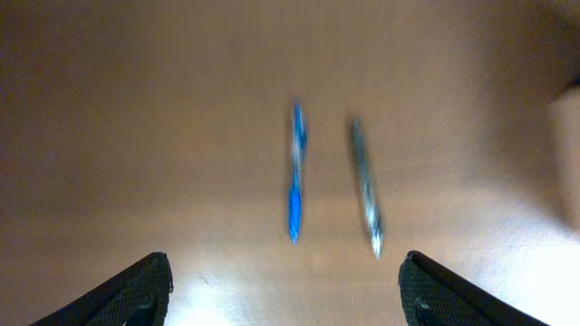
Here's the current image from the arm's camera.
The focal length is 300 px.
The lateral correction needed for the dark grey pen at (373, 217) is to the right.
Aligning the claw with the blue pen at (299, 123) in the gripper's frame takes 0.9 centimetres to the right and 2.8 centimetres down.
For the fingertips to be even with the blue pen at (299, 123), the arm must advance 23.3 centimetres.
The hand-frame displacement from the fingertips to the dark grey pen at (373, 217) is 8.7 centimetres to the right, 11.4 centimetres down and 18.1 centimetres forward.
